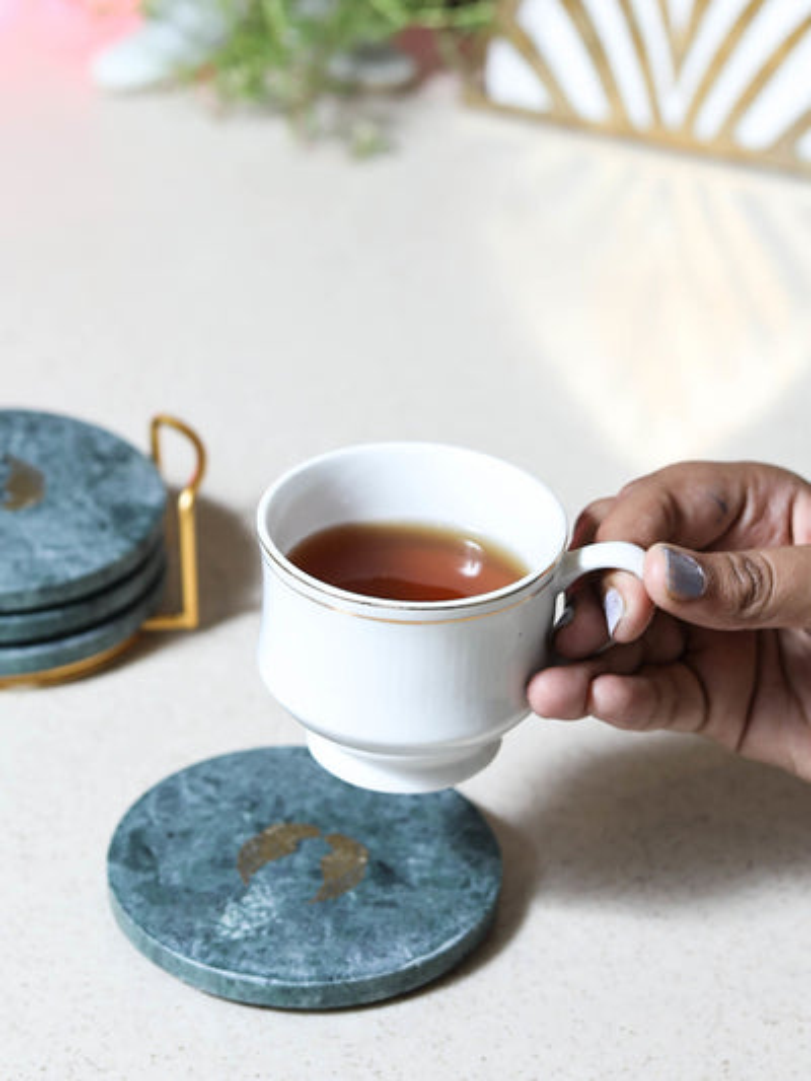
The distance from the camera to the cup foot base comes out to 63.1 centimeters.
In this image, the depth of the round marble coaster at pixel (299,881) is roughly 67.7 centimeters.
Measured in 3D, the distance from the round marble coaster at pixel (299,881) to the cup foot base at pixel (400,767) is 6.3 centimeters.
